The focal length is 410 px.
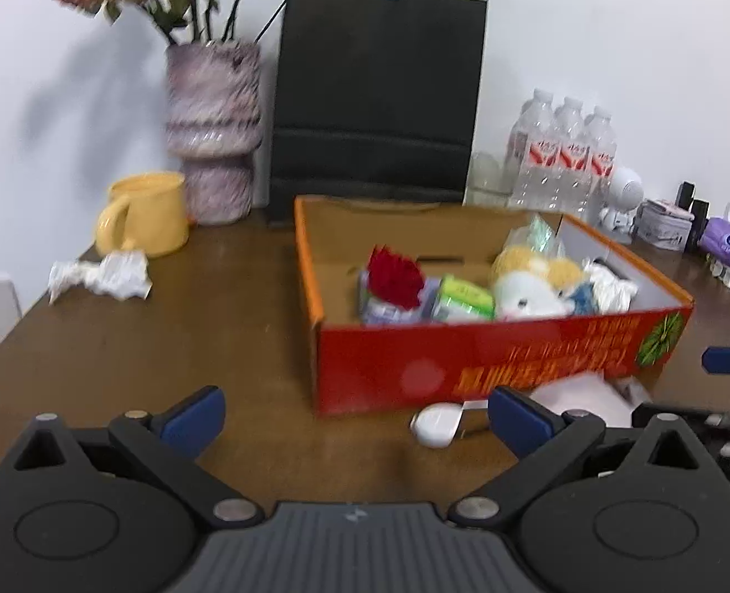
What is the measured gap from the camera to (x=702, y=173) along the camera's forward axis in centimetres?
66.7

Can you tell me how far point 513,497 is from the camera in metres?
0.063

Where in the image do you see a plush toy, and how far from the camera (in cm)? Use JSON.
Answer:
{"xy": [531, 287], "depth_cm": 32.3}

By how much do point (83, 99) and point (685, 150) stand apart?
3.744ft

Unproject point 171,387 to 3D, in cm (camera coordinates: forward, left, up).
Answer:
(25.6, 13.1, -6.3)

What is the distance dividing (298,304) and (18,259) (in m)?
0.671

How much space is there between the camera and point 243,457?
0.216 m

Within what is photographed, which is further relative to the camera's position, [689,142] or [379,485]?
[689,142]

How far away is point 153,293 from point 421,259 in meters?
0.287

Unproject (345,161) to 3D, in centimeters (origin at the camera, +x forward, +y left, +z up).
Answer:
(49.7, 2.4, 16.8)

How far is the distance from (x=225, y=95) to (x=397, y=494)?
0.452 m

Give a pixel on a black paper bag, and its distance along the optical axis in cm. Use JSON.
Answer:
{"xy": [375, 99], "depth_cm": 46.6}

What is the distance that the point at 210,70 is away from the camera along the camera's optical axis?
16.05 inches

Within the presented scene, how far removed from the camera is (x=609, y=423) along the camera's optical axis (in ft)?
0.657

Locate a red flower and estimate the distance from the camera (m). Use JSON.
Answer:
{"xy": [395, 277], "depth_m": 0.322}

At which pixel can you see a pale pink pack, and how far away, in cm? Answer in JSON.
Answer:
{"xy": [581, 395], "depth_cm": 22.2}

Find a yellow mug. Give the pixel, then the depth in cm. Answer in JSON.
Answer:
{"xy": [149, 215], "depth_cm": 39.8}

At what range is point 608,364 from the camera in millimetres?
283

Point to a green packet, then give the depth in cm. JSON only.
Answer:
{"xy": [464, 296], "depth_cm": 33.7}

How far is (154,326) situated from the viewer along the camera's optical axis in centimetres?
31.2

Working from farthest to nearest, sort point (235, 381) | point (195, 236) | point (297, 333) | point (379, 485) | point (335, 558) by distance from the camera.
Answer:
point (195, 236), point (297, 333), point (235, 381), point (379, 485), point (335, 558)

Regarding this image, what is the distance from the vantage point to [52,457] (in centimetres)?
7.1

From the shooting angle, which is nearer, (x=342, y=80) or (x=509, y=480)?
(x=509, y=480)
